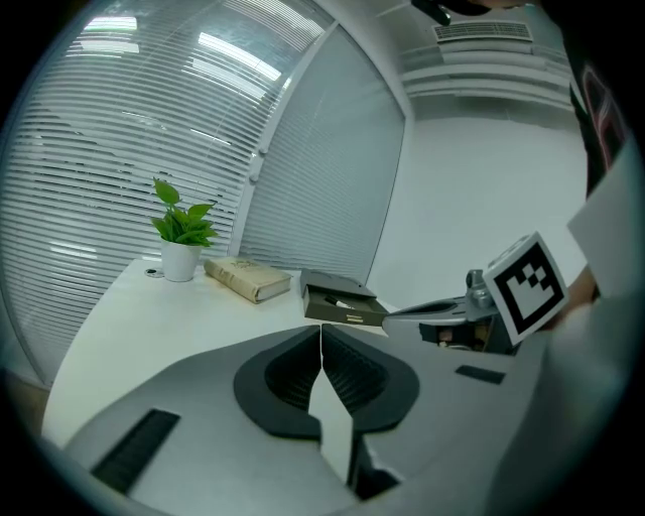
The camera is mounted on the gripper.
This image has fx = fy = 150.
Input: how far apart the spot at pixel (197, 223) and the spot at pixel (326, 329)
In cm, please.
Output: 38.9 centimeters
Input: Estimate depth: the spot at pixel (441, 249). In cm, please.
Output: 100.7 centimeters
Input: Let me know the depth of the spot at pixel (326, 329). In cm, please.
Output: 9.9 centimeters
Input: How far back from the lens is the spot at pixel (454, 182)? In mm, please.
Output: 968 millimeters
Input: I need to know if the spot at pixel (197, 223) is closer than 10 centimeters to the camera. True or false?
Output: False
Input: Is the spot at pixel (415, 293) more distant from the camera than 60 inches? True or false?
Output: False
